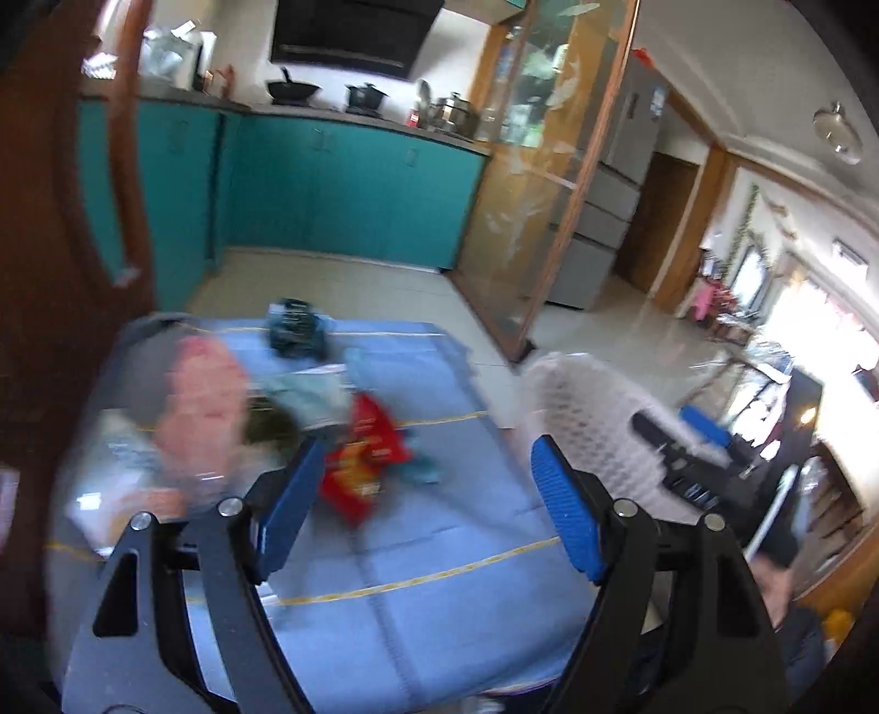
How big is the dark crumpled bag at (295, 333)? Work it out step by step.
Real span ≈ 6.4 cm
Opposite edges: (293, 357), (300, 300)
Span in the image = √((300 - 293)² + (357 - 300)²) = 57 px
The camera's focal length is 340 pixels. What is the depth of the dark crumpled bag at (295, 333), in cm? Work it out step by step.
Distance = focal length × real span / span in the image = 340 × 6.4 / 57 = 38.2 cm
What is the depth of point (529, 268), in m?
1.298
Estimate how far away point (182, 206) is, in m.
0.823
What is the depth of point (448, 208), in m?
1.760
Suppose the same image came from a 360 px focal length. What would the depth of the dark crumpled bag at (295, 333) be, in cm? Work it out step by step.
Distance = focal length × real span / span in the image = 360 × 6.4 / 57 = 40.4 cm
